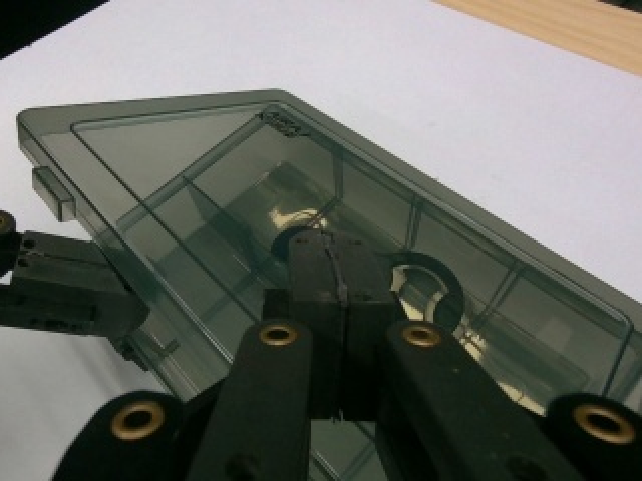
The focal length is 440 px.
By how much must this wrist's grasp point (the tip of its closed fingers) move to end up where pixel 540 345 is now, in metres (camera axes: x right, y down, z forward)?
(0.095, 0.037, 0.084)

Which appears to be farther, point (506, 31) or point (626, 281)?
point (506, 31)

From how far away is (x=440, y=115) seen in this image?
28.0cm

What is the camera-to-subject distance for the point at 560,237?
0.746 ft

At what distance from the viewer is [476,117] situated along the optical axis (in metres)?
0.277

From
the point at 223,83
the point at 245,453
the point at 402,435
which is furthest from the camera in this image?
the point at 223,83

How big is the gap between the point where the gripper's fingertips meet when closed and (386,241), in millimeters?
121

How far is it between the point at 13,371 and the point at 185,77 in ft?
0.748

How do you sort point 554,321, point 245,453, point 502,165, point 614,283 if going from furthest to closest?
point 502,165
point 614,283
point 554,321
point 245,453

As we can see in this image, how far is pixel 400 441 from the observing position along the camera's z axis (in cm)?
7.0

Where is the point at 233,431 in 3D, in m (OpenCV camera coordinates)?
(-0.010, 0.023, 0.051)

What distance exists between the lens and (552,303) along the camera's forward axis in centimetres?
18.6

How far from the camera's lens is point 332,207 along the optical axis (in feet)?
0.793

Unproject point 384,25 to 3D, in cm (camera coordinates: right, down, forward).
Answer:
(4.8, -16.5, 33.7)

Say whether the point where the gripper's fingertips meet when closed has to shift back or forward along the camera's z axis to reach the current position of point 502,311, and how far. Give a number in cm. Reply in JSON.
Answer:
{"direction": "forward", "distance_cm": 9.2}

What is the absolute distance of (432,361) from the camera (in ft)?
0.215

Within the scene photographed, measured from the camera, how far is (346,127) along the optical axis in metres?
0.272

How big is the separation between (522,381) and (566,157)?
136mm

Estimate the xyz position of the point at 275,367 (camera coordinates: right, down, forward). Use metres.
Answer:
(-0.007, 0.019, 0.063)

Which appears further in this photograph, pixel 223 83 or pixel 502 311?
pixel 223 83

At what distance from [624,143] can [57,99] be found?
14.93 inches

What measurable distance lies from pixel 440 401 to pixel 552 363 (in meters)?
0.162

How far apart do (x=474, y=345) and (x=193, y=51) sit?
0.294 m

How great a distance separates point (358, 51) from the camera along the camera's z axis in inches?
12.68

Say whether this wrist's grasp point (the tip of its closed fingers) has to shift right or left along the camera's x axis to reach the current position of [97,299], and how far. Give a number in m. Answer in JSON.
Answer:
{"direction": "left", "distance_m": 0.067}

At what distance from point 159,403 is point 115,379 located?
0.551 ft

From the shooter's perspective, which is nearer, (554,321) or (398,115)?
(554,321)
